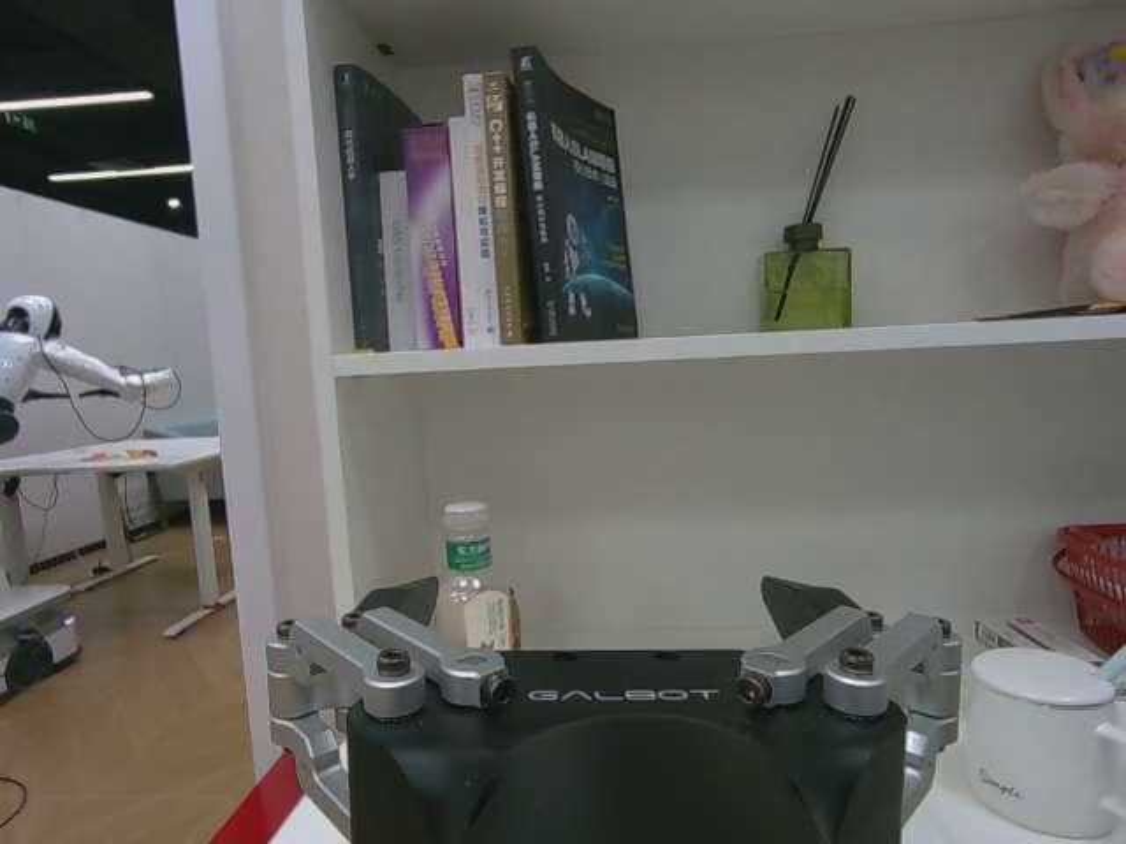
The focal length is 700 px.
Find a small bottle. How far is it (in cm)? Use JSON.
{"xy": [815, 299], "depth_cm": 74.9}
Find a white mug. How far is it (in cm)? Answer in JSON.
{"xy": [1045, 739], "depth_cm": 45.6}
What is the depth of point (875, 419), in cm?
79.1
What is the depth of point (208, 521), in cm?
311.3
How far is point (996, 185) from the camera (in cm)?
74.9
